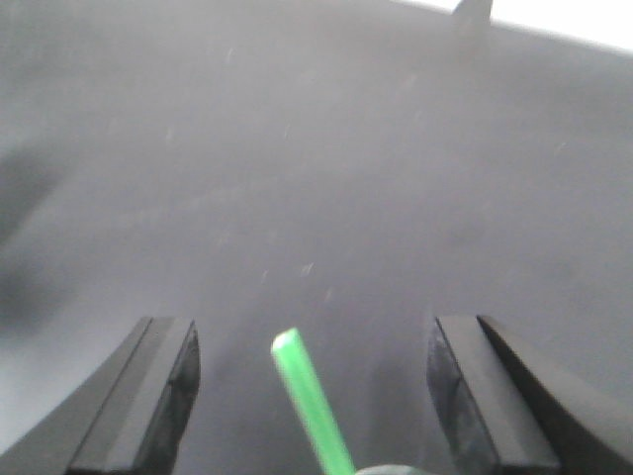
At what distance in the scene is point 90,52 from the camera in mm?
367

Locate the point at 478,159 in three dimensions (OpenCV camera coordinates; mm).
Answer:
(96, -38, 288)

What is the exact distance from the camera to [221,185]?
0.280 metres

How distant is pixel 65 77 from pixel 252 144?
157 mm

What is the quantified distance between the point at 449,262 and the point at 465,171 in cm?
6.5

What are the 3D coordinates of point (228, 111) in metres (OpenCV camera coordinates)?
(-0.057, -0.074, 0.320)

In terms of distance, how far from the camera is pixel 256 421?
0.202m

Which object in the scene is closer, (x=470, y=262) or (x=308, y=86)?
(x=470, y=262)

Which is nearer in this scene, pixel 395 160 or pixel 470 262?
pixel 470 262

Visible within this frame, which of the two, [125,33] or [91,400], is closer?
[91,400]

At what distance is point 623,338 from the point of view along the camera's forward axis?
218 millimetres

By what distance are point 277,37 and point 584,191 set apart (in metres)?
0.237

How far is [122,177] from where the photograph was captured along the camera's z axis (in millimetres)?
286

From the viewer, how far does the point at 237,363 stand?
0.217 meters

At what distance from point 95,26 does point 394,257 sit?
0.310 metres

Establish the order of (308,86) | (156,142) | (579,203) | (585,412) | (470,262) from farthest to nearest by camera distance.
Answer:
(308,86) > (156,142) > (579,203) > (470,262) > (585,412)

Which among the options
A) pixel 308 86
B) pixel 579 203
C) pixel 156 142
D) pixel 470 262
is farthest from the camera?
pixel 308 86

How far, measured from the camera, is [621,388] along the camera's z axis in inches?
8.07

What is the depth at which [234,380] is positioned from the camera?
0.213m

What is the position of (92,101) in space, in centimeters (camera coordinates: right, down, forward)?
(-15.0, -8.2, 33.1)

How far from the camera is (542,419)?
7.8 cm

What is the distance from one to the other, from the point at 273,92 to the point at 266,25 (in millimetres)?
83

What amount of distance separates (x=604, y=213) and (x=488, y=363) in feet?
0.694
